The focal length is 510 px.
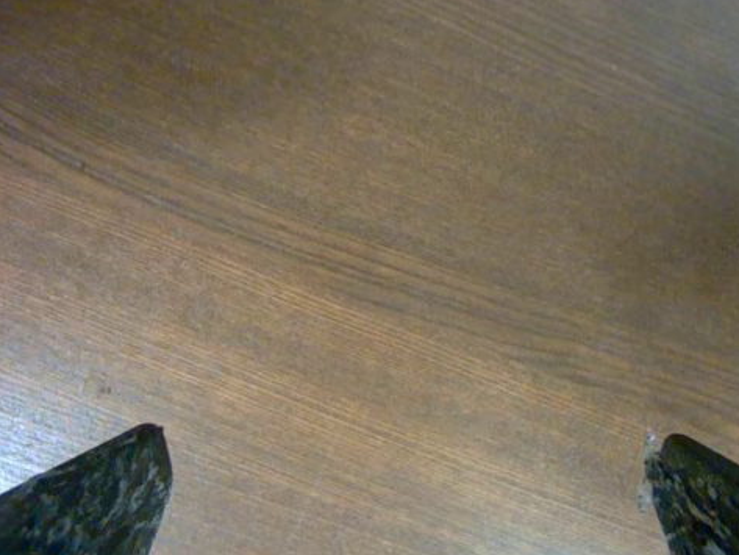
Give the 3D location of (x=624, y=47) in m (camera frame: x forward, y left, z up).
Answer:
(0.307, -0.163, 0.147)

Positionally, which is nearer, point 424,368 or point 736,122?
point 424,368

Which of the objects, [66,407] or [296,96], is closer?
[66,407]

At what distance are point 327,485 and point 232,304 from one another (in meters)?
0.11

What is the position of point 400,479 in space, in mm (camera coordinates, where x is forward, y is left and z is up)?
(265, -17, -106)

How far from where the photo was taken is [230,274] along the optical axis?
0.28 m

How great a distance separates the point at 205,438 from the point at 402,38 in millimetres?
254

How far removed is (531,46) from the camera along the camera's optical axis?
0.31 meters

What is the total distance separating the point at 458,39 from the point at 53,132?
239 millimetres

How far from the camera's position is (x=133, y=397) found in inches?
10.78

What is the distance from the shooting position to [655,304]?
0.915 ft

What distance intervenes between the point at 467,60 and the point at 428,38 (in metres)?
0.03

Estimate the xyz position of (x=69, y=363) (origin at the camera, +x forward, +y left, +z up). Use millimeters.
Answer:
(277, 154, -44)

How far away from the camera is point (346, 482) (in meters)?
0.27

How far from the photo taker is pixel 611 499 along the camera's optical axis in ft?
0.86

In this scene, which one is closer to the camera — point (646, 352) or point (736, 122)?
point (646, 352)

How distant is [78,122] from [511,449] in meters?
0.30

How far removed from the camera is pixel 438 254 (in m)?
0.28

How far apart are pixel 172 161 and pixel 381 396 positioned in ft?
0.57

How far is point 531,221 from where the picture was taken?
28.8 cm

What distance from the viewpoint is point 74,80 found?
0.997 ft
